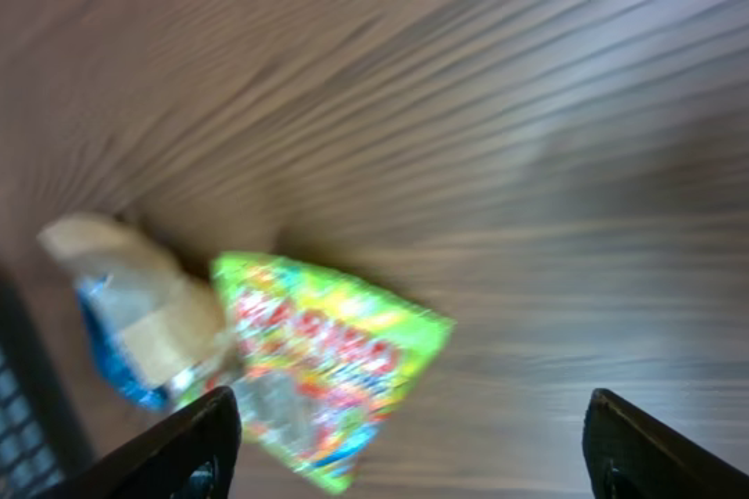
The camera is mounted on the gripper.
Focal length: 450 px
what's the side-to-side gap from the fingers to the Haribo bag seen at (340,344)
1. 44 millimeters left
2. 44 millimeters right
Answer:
1. 44 millimeters left
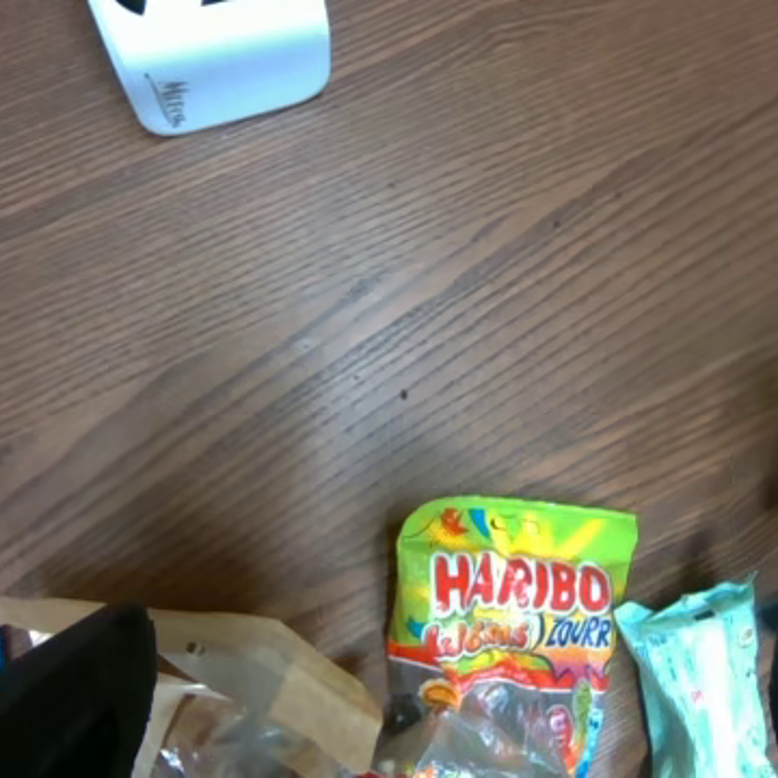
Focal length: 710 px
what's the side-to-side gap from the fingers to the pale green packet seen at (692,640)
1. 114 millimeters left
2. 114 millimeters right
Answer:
2. 114 millimeters right
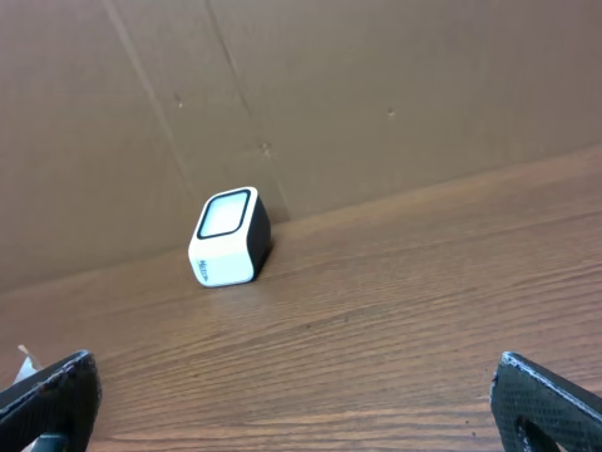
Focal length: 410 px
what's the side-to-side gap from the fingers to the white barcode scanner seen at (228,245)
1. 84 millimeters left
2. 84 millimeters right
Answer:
1. 84 millimeters left
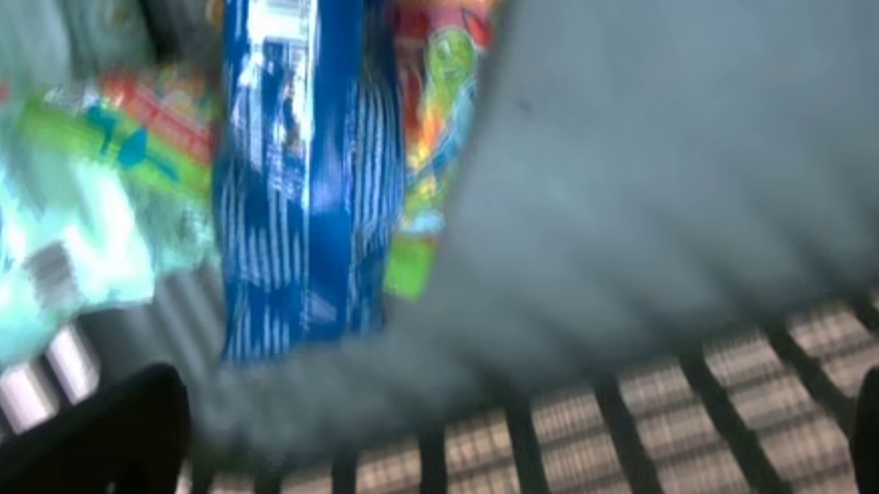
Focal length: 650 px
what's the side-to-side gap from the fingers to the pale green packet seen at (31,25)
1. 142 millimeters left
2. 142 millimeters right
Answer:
1. 142 millimeters left
